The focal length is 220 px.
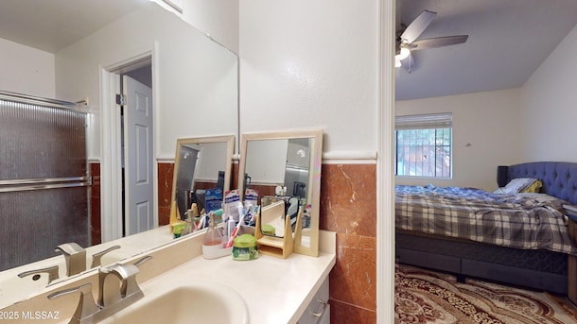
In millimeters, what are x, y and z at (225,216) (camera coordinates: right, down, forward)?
(-284, 248, 1015)

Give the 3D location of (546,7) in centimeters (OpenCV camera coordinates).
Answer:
(245, -147, 205)

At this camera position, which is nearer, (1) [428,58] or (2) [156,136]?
(2) [156,136]

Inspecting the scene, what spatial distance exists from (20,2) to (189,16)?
61 cm

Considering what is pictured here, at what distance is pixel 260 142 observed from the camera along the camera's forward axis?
1.11 m

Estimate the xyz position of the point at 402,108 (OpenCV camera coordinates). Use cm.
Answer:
(226, -107, 436)

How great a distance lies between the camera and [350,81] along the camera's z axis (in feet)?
3.08

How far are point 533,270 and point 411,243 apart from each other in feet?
2.91

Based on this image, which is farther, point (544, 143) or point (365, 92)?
point (544, 143)

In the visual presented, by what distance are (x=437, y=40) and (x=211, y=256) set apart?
2610 millimetres

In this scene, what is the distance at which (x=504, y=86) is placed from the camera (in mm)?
3475

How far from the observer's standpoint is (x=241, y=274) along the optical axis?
2.55ft

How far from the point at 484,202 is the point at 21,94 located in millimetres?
3156

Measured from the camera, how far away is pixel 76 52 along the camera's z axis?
0.63 meters

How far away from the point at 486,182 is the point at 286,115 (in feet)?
14.2

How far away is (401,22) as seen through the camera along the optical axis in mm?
2297

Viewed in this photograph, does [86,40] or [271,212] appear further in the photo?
[271,212]

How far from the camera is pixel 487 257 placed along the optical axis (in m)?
1.95

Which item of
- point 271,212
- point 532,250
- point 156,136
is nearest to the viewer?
point 156,136

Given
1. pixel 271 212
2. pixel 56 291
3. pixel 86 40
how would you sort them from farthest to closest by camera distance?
pixel 271 212 > pixel 86 40 > pixel 56 291

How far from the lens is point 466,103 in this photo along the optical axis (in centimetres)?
383

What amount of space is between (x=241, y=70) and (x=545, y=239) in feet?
8.55

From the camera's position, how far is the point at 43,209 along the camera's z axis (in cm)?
56
